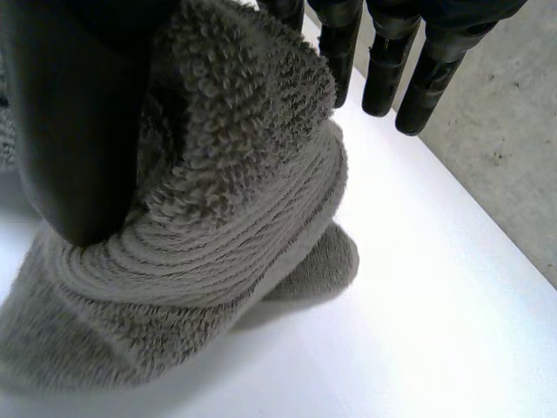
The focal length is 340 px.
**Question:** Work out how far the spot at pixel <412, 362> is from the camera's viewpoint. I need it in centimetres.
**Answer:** 38.2

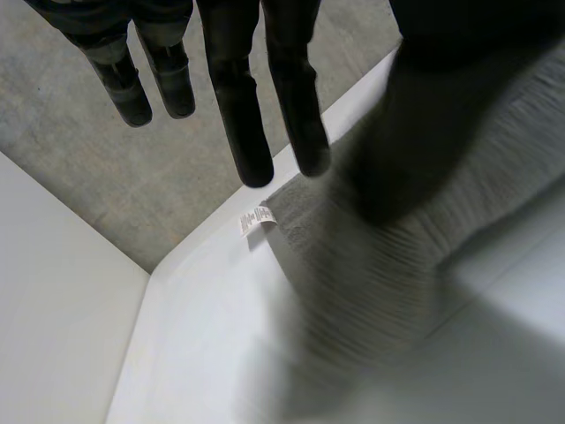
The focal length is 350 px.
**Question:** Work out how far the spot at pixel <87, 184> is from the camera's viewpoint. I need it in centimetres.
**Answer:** 62.1

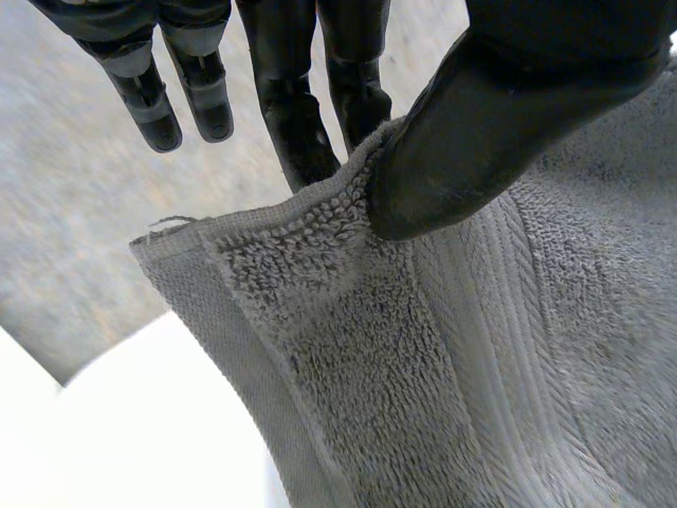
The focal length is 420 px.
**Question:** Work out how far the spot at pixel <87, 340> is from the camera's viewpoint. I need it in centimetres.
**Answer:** 57.9

